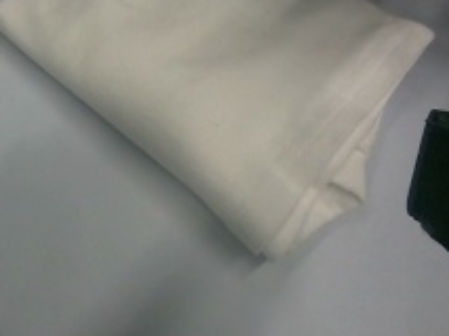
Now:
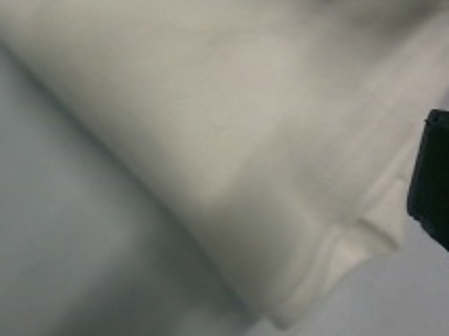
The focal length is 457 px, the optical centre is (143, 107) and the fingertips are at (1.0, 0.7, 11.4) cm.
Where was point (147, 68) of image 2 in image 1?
[162, 88]
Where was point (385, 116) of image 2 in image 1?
[344, 107]
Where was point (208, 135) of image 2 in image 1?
[209, 129]
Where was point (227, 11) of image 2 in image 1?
[218, 44]
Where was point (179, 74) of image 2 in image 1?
[185, 90]
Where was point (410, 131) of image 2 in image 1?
[364, 116]
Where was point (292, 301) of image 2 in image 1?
[278, 237]
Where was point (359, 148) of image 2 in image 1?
[324, 130]
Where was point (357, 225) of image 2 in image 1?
[329, 188]
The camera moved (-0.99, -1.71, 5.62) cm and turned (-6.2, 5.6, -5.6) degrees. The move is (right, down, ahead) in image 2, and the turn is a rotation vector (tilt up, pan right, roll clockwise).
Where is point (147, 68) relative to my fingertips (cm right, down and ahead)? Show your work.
Same point in image 1: (162, 88)
Lens distortion: small
With the camera's turn undone = (162, 88) rotated by (6.2, -5.6, 5.6) degrees = (122, 38)
Shift in y = 38 - 68 = -30 px
Pixels from centre = 38 - 107 = -69 px
Depth = (focal length × move down - pixels from centre × move ahead) / shift = (457 × (-1.71) - (-69) × 5.62) / (-30) = (-781.47 - (-387.78)) / (-30) = -393.69 / (-30) = 13.1 cm
Right of the camera = (x - centre x) × depth / focal length = (147 - 143) × 13.1 / 457 = 0.1 cm
Down from the camera = (y - centre y) × depth / focal length = (68 - 107) × 13.1 / 457 = -1.1 cm
Offset = (right, down, depth) - fingertips = (0.1, -1.1, 13.1) - (1.0, 0.7, 11.4) = (-0.9, -1.8, 1.7) cm
Between the fingers? no
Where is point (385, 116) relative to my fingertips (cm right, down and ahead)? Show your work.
Same point in image 1: (344, 107)
Lens distortion: small
With the camera's turn undone = (344, 107) rotated by (6.2, -5.6, 5.6) degrees = (295, 75)
Shift in x = 295 - 385 = -90 px
Pixels from centre = 295 - 143 = 152 px
Depth = (focal length × move right - pixels from centre × move ahead) / shift = (457 × (-0.99) - 152 × 5.62) / (-90) = (-452.43 - 854.24) / (-90) = -1306.67 / (-90) = 14.5 cm
Right of the camera = (x - centre x) × depth / focal length = (385 - 143) × 14.5 / 457 = 7.7 cm
Down from the camera = (y - centre y) × depth / focal length = (116 - 107) × 14.5 / 457 = 0.3 cm
Offset = (right, down, depth) - fingertips = (7.7, 0.3, 14.5) - (1.0, 0.7, 11.4) = (6.7, -0.4, 3.1) cm
Between the fingers? no
